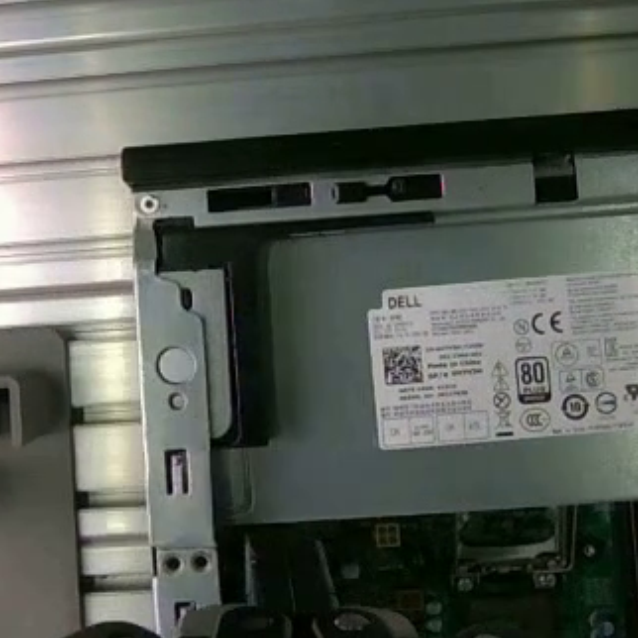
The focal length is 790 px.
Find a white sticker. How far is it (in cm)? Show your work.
Position in the image: (522, 359)
Opposite edges: (512, 279), (525, 439)
Apparent size = √((525 - 512)² + (439 - 279)²) = 161 px
Physical size ≈ 4.3 cm
Depth = focal length · physical size / apparent size = 790 · 4.3 / 161 = 21.1 cm
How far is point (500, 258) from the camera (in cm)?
21.0
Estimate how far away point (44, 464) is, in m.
0.368
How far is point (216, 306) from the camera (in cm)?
20.0
